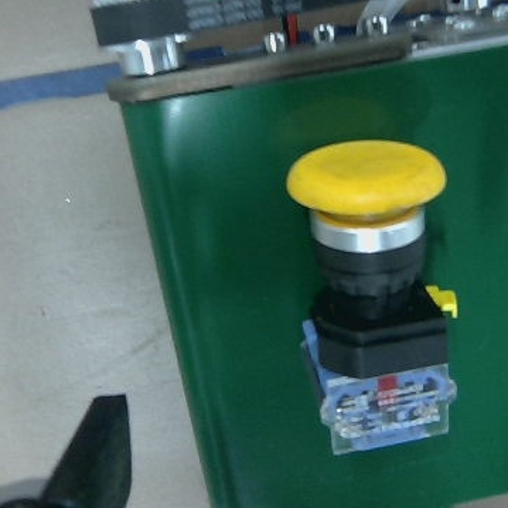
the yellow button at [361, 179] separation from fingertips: 6 centimetres.
